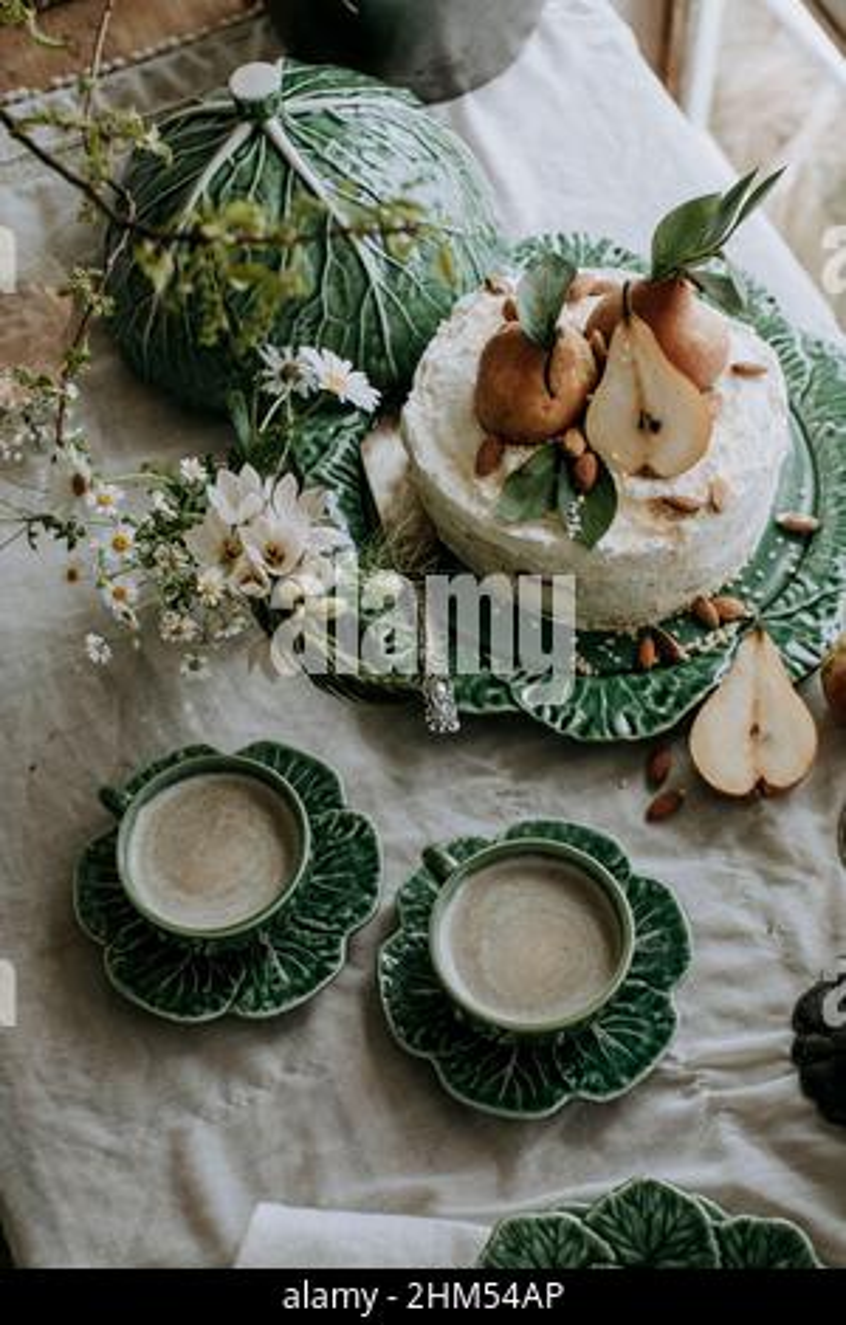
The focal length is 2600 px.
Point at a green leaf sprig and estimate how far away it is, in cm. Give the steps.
Position in the image: (709, 238)
Edge pixels: (681, 277), (757, 170)
Size in pixels = sqrt((757 - 681)^2 + (277 - 170)^2) = 131 px
True size: about 6.9 cm
Distance from the camera = focal length * true size / size in pixels = 2600 * 6.9 / 131 = 136.9 cm
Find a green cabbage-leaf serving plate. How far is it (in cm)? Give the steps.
Position in the image: (647, 1236)
Edge pixels: (492, 1236), (807, 1239)
Size in pixels = sqrt((807 - 492)^2 + (1239 - 1236)^2) = 315 px
True size: about 14.6 cm
Distance from the camera = focal length * true size / size in pixels = 2600 * 14.6 / 315 = 120.5 cm
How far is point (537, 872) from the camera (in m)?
1.297
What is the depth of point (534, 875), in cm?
129.6
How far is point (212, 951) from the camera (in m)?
1.292
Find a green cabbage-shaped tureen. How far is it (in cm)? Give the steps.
Position in the image: (322, 198)
Edge pixels: (111, 294), (477, 170)
Size in pixels = sqrt((477 - 111)^2 + (294 - 170)^2) = 386 px
True size: about 22.2 cm
Distance from the camera = focal length * true size / size in pixels = 2600 * 22.2 / 386 = 149.5 cm
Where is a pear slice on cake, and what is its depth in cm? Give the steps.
Position in the image: (647, 407)
Edge pixels: (624, 294), (666, 477)
Size in pixels = sqrt((666 - 624)^2 + (477 - 294)^2) = 188 px
True size: about 9.8 cm
Distance from the camera = focal length * true size / size in pixels = 2600 * 9.8 / 188 = 135.5 cm
